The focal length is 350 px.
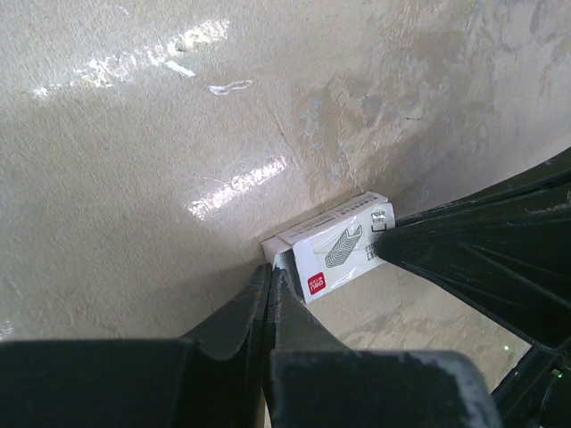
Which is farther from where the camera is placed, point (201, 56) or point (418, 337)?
point (418, 337)

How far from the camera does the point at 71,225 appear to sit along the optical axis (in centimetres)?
11.5

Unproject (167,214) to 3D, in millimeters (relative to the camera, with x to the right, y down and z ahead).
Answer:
(-46, -1, 129)

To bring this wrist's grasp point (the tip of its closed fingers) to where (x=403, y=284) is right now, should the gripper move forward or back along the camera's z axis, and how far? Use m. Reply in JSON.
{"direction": "forward", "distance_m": 0.058}

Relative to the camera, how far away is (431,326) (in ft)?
0.756

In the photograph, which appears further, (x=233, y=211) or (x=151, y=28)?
(x=233, y=211)

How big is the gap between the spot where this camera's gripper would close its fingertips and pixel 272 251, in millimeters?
11

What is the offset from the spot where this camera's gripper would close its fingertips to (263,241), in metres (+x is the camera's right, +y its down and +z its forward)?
(-0.004, -0.014, 0.003)

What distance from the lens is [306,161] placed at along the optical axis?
154 mm

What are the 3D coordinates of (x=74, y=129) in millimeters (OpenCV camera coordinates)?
(-69, -28, 109)

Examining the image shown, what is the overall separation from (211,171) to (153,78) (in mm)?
38

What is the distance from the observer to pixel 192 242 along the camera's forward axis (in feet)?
0.447

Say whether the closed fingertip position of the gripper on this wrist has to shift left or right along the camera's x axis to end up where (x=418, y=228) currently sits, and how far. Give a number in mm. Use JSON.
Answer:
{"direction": "right", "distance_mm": 63}

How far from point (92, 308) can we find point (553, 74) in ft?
0.993

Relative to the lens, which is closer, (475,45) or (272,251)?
(272,251)

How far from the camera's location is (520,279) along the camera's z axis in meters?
0.136

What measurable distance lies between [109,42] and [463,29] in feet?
0.567

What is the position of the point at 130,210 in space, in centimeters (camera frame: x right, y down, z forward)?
(-5.7, -0.2, 12.3)

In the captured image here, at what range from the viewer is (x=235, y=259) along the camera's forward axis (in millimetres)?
148

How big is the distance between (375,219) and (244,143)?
0.068 meters

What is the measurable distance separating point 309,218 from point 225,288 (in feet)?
0.160

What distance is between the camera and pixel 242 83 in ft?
0.434

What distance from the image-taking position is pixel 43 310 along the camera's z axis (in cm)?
11.6

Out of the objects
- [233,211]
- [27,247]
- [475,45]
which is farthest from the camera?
[475,45]

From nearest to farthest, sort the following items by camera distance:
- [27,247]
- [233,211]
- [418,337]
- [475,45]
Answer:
[27,247]
[233,211]
[475,45]
[418,337]

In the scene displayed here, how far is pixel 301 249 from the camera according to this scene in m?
0.144

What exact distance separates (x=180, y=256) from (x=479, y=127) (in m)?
0.186
